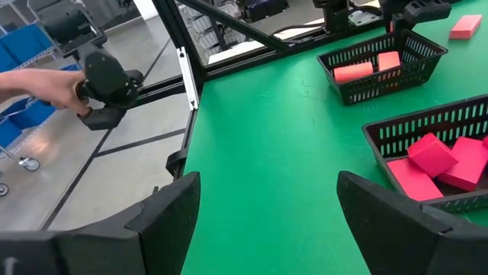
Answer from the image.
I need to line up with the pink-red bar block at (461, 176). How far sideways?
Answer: 19.9 cm to the right.
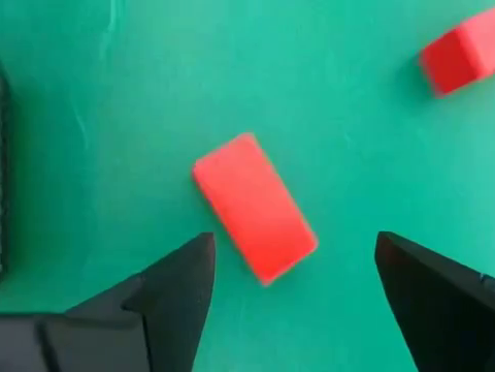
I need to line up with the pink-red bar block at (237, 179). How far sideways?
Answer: 2.0 cm to the left.
